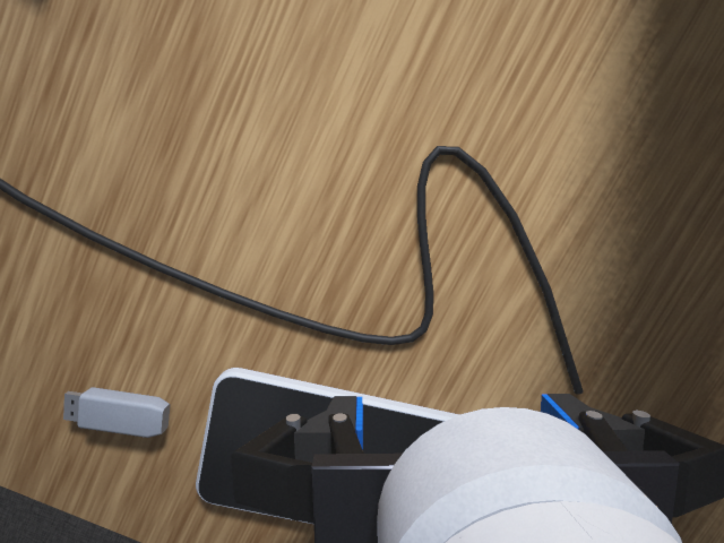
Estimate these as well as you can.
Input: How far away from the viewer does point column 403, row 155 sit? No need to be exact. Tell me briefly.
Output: Somewhere near 7 in.
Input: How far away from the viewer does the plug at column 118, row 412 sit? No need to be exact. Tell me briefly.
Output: Somewhere near 7 in.
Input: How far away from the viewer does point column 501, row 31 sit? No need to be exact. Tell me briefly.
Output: Somewhere near 7 in.
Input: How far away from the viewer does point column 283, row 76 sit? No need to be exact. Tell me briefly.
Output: Somewhere near 7 in.
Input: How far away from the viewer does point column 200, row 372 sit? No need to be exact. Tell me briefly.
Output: Somewhere near 8 in.
